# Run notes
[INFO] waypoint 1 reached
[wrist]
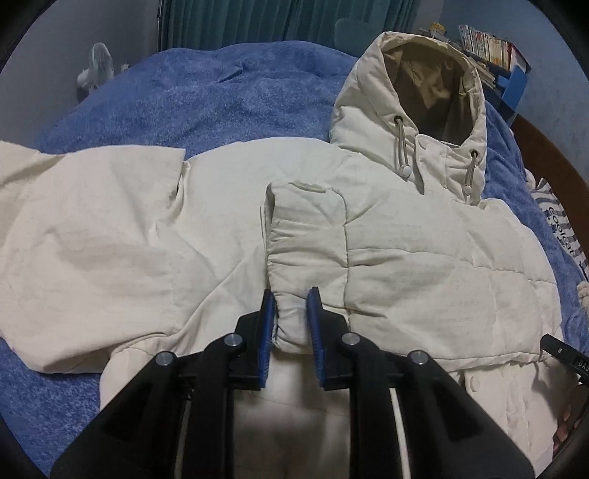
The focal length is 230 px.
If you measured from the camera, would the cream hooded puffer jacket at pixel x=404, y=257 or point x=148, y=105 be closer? The cream hooded puffer jacket at pixel x=404, y=257
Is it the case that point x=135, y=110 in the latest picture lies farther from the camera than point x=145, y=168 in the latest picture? Yes
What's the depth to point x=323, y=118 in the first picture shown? 357mm
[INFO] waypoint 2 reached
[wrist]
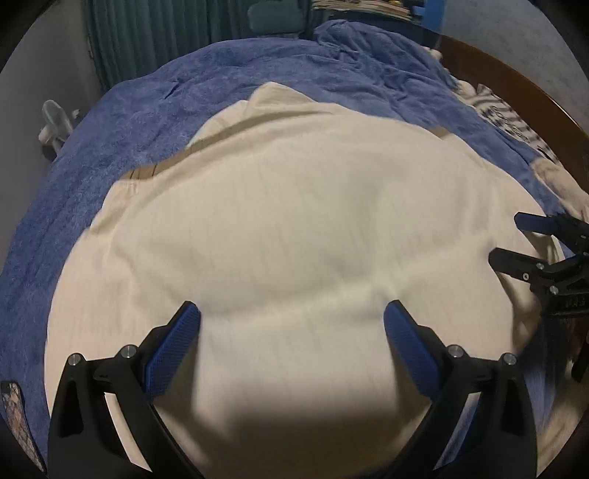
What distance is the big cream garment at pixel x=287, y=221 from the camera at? 124mm
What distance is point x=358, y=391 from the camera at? 84mm
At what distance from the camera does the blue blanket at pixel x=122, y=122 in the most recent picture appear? 346mm
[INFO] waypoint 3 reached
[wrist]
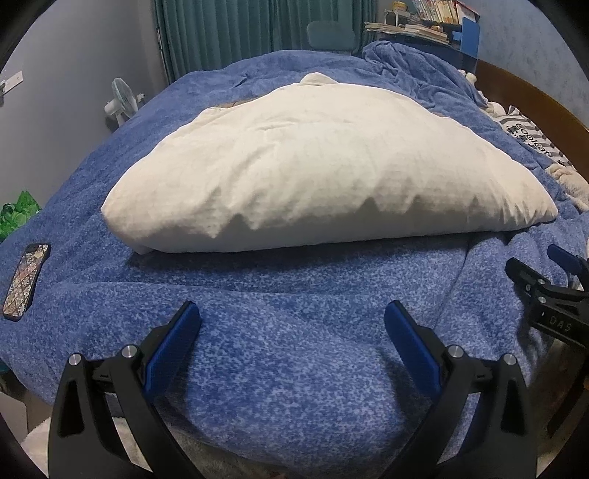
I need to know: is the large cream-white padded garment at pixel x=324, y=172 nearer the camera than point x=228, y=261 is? Yes
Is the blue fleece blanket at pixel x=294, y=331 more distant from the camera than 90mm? Yes
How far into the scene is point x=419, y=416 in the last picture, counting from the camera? 74mm
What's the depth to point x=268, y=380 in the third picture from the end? 101mm
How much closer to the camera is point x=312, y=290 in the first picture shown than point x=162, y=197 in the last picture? 31mm
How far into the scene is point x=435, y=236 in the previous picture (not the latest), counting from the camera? 115mm
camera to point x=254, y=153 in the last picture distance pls 159mm
